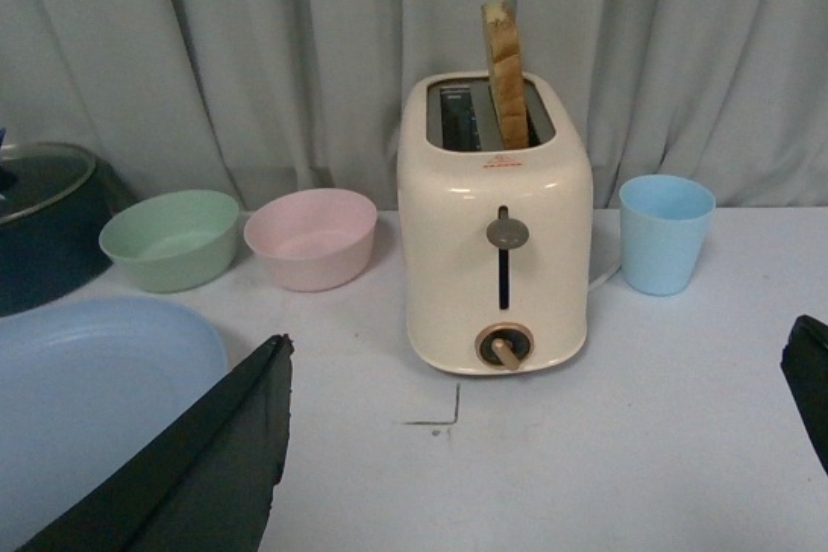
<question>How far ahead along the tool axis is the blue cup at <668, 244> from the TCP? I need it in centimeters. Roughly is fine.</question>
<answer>Estimated 33 cm.</answer>
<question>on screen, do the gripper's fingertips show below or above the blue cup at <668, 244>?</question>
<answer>In the picture, the gripper's fingertips are below the blue cup at <668, 244>.</answer>
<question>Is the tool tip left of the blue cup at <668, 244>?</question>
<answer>yes</answer>
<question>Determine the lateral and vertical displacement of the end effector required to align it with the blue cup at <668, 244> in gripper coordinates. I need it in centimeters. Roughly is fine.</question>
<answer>Move 15 cm to the right and 20 cm down.</answer>
